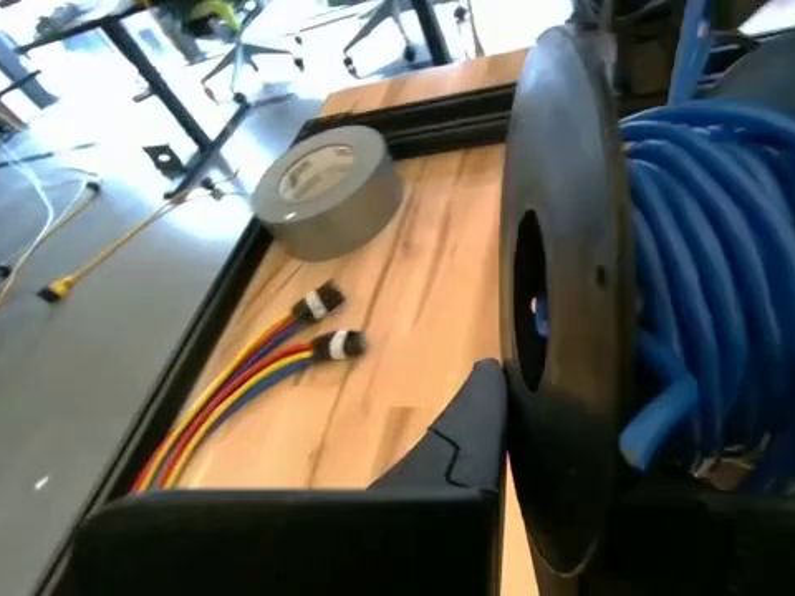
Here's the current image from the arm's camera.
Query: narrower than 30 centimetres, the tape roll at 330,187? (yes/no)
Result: yes
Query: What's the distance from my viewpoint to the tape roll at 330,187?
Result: 48.2 centimetres
